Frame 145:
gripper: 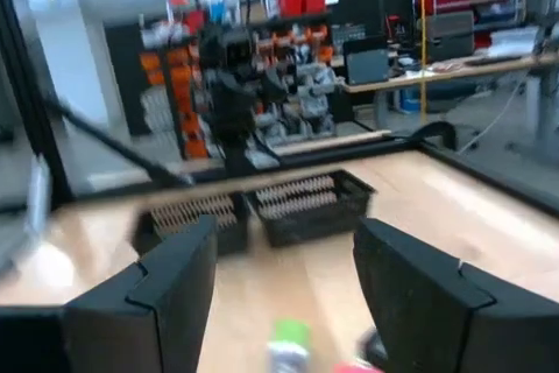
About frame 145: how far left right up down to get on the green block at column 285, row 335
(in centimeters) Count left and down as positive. (-1.8, 16.9)
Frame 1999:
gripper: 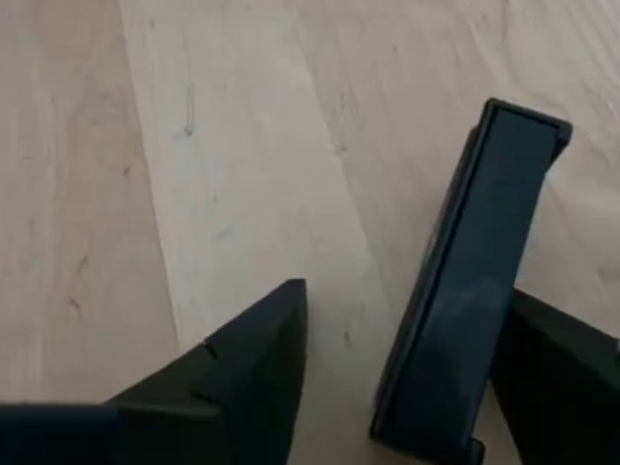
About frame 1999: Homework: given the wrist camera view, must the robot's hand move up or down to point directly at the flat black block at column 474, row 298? up
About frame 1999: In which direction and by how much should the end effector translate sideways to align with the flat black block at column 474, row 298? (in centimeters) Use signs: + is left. -1.0
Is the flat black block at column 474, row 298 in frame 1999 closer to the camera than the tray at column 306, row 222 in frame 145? yes
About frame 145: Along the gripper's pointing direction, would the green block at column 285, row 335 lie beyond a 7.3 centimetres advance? yes
